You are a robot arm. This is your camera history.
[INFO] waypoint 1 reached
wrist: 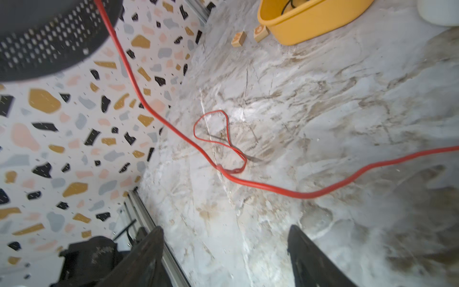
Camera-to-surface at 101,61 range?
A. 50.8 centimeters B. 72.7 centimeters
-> A.
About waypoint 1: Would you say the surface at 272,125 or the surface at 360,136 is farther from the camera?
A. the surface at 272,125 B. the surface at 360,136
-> A.
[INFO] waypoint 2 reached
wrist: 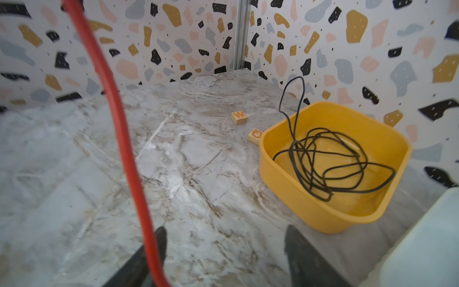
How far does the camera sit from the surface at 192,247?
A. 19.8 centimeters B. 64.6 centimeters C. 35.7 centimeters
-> A.
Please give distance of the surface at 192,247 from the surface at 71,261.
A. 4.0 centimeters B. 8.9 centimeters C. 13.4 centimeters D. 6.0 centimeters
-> C.
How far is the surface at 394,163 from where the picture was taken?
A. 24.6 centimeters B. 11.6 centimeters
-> A.
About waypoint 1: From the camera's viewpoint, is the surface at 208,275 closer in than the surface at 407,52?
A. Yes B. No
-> B.
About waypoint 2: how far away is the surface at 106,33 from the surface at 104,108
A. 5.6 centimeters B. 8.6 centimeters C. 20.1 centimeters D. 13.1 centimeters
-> C.
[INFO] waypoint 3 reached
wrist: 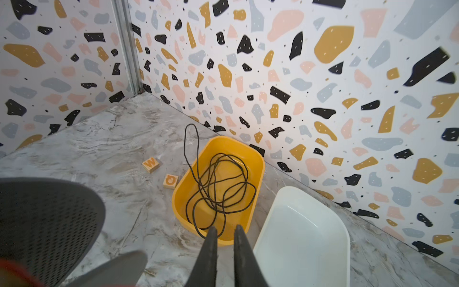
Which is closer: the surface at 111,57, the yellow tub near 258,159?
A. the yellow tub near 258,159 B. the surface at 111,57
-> A.
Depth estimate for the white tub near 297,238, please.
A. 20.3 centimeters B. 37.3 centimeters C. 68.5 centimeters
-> B.
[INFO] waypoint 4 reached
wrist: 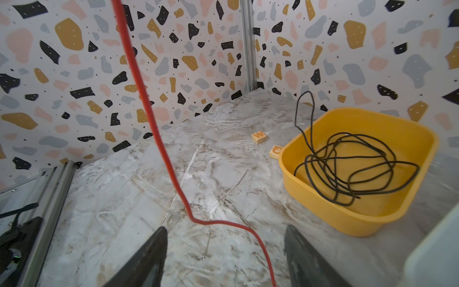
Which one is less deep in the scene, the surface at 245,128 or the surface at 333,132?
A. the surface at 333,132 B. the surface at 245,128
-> A.
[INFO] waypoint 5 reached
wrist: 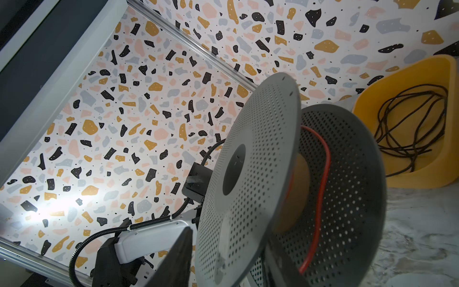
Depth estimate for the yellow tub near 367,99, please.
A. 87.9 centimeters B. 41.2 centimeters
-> B.
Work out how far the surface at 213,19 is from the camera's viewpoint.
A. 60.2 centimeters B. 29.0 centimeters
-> A.
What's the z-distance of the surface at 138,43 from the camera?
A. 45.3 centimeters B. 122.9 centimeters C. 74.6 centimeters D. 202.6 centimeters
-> C.
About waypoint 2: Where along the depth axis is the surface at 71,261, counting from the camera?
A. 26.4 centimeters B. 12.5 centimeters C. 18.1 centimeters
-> C.
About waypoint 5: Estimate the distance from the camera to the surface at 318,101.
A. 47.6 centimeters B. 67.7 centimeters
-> B.
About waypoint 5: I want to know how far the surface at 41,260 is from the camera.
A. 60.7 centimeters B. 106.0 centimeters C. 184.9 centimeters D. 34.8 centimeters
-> A.
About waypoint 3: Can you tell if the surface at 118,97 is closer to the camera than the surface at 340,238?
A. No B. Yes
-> A.
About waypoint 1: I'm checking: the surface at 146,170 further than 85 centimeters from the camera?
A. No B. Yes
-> A.
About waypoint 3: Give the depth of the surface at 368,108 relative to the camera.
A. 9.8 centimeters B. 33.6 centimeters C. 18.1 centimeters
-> B.
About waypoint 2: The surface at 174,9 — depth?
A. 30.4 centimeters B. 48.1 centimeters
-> B.
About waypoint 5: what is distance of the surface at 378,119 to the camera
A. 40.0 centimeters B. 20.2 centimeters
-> A.
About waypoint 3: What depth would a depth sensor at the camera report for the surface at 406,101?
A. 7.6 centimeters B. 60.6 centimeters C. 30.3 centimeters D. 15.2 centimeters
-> C.
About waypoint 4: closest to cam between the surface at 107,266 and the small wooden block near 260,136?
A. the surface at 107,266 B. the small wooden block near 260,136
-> A.
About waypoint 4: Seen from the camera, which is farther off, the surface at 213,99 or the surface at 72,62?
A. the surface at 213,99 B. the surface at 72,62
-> A.
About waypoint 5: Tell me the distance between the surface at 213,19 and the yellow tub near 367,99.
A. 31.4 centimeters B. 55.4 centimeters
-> B.
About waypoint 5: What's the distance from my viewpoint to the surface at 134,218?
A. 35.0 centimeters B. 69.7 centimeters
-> B.
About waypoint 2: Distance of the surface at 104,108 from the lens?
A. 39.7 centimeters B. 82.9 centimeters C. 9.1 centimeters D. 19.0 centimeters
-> A.
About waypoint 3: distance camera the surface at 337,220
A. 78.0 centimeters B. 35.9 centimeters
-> B.
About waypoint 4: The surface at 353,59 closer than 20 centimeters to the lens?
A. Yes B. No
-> B.
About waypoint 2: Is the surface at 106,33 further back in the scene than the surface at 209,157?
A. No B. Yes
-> B.
